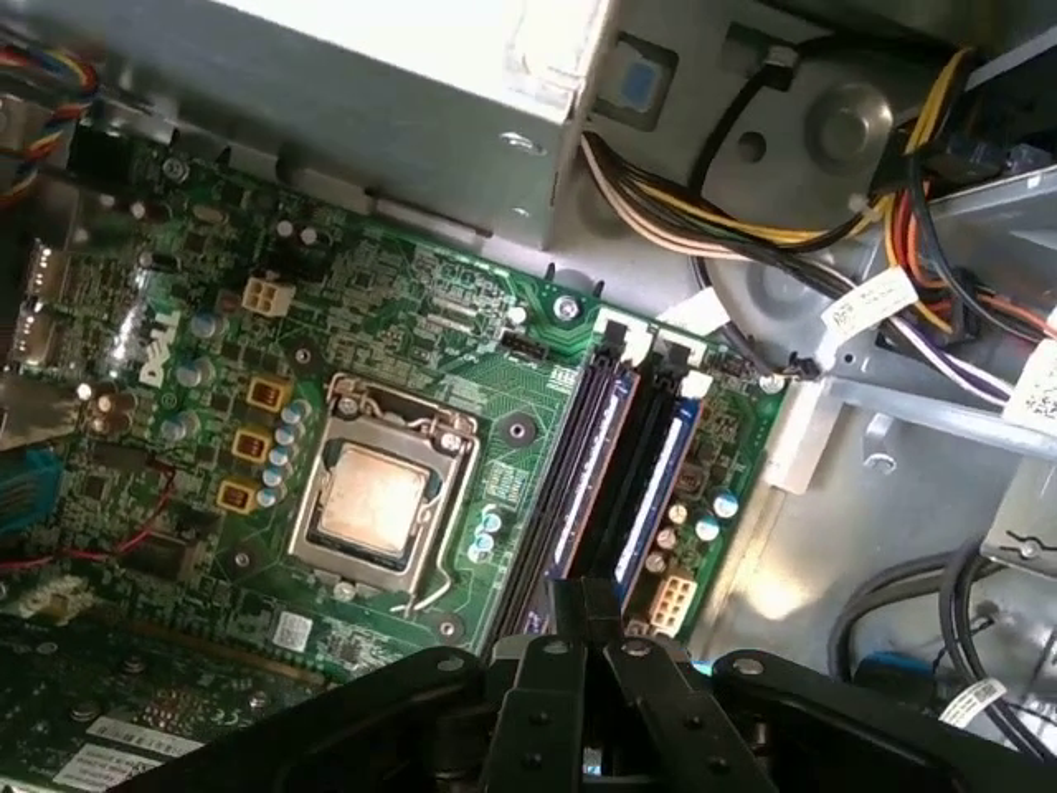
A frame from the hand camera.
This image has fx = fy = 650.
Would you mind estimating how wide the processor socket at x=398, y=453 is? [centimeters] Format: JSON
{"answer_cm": 5.0}

